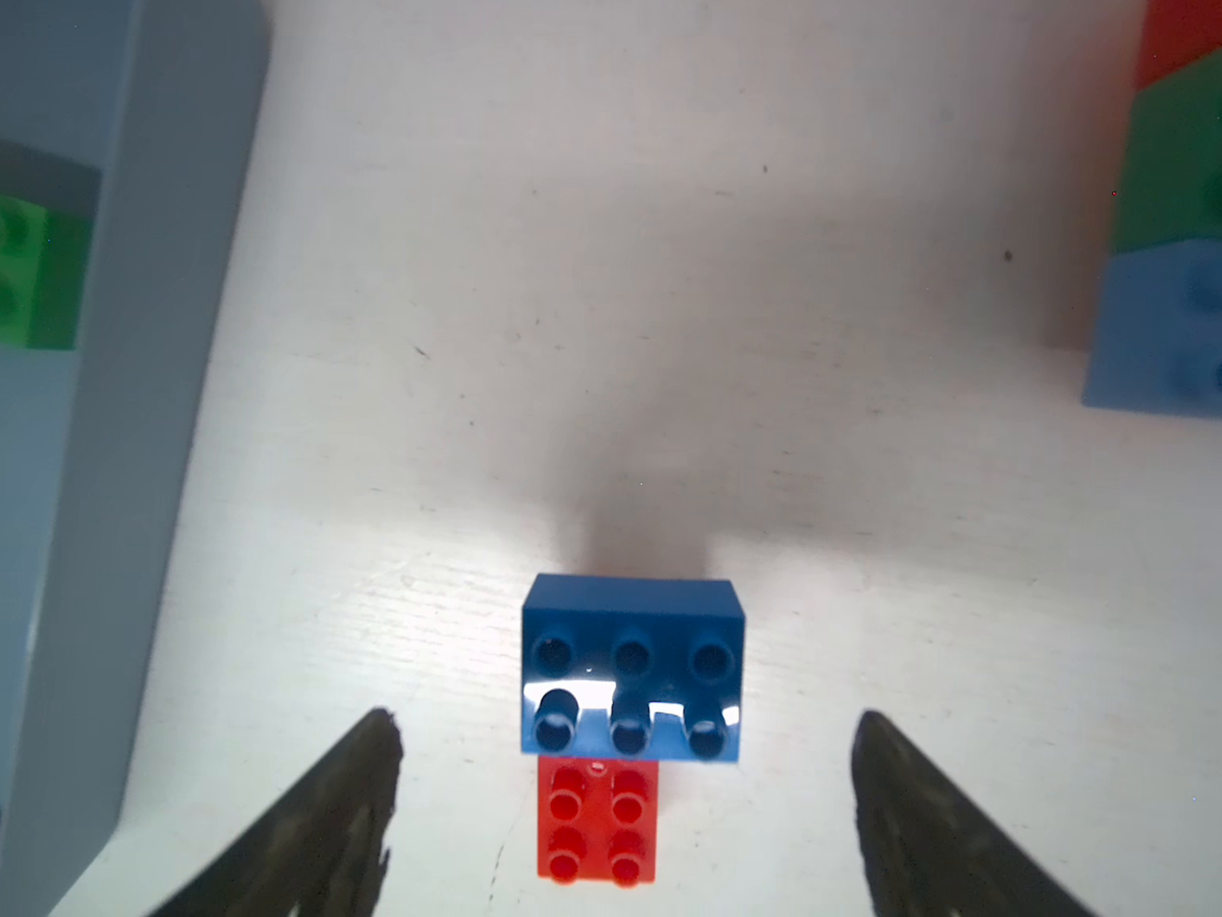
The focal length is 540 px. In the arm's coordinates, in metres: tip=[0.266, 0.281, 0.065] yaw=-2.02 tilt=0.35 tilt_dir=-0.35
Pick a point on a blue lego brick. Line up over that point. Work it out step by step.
Blue lego brick: at (631, 672)
Spot straight below the gripper: (619, 684)
Offset right in the image ≈ 0.002 m
Offset up in the image ≈ 0.003 m
Image right, in the arm's axes = (cos(yaw), sin(yaw)) = (cos(-2.02), sin(-2.02)) = (-0.434, -0.901)
Image up, in the arm's axes = (-sin(yaw), cos(yaw)) = (0.901, -0.434)
Move = offset right × image right + offset up × image up = 0.002 × (-0.434, -0.901) + 0.003 × (0.901, -0.434) = (0.002, -0.003) m
New position = tip + move = (0.266, 0.281) + (0.002, -0.003) = (0.268, 0.278) m
Distance to move = √(0.002² + (-0.003)²) = 0.004 m
Already lined up (within 0.02 m)? 0.004 < 0.02, so yes
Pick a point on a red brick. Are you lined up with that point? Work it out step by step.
Red brick: at (597, 822)
Spot straight below the gripper: (619, 684)
Offset right in the image ≈ -0.007 m
Offset up in the image ≈ -0.049 m
Image right, in the arm's axes = (cos(yaw), sin(yaw)) = (cos(-2.02), sin(-2.02)) = (-0.434, -0.901)
Image up, in the arm's axes = (-sin(yaw), cos(yaw)) = (0.901, -0.434)
Move = offset right × image right + offset up × image up = -0.007 × (-0.434, -0.901) + (-0.049) × (0.901, -0.434) = (-0.041, 0.028) m
New position = tip + move = (0.266, 0.281) + (-0.041, 0.028) = (0.225, 0.309) m
Distance to move = √((-0.041)² + 0.028²) = 0.050 m
Lined up (within 0.02 m)? 0.050 ≥ 0.02, so no
